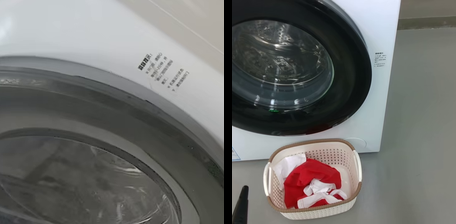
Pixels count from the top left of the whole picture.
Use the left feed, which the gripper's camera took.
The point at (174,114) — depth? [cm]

around 43.9 cm

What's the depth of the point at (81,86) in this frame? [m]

around 0.420 m

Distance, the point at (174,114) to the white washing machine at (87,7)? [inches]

around 5.4 in

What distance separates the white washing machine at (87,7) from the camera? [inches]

around 16.7 in

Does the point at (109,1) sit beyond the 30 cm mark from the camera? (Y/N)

Y

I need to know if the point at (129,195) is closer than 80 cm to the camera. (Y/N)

Y

